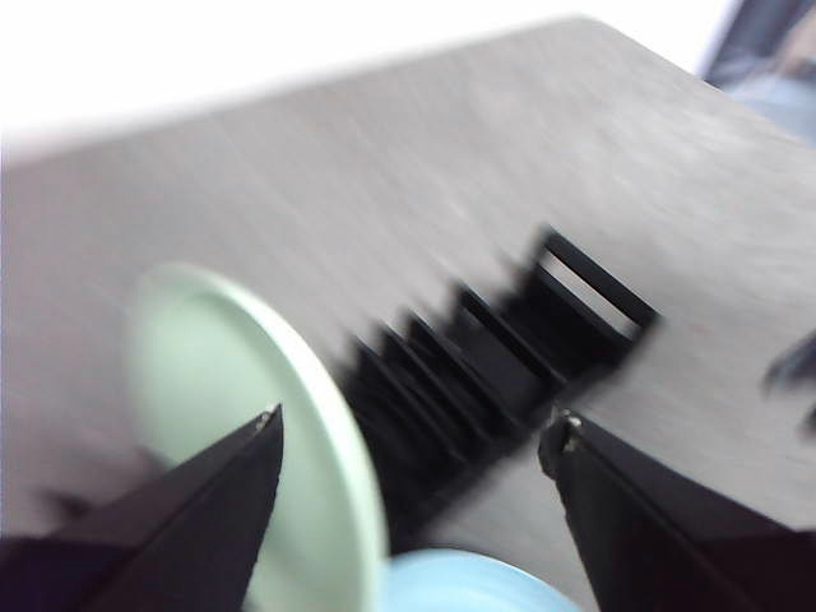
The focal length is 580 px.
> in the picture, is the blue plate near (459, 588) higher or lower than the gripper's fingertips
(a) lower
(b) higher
a
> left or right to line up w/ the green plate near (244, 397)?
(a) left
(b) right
a
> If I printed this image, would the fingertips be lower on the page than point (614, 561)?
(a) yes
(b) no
b
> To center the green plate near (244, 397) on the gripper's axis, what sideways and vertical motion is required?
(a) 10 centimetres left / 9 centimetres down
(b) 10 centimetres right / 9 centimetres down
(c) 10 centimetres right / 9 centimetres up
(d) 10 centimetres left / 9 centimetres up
a
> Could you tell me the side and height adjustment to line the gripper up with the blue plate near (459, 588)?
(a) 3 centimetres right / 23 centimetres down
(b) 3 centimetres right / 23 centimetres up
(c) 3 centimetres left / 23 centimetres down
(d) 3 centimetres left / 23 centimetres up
a
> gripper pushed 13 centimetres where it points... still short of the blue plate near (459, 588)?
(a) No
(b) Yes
b
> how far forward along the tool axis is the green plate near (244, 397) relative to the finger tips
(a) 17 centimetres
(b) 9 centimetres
a
